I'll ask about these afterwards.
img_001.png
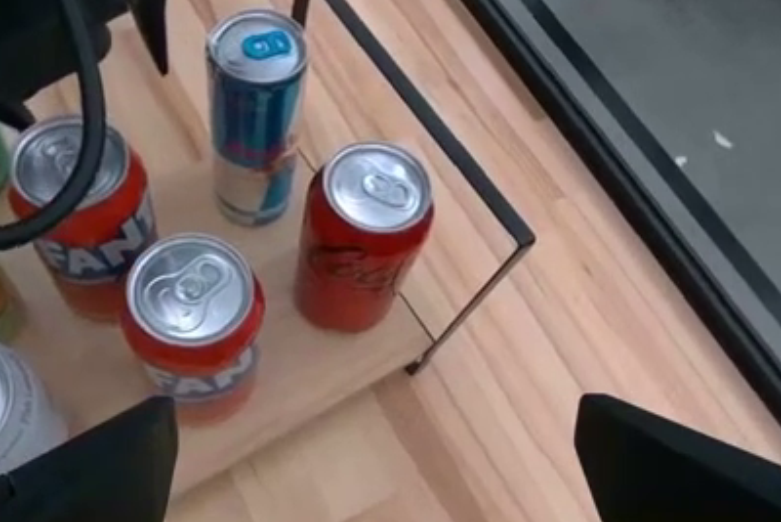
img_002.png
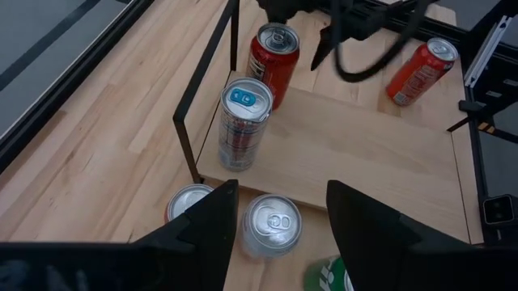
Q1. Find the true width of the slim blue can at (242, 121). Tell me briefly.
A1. 47 mm wide.

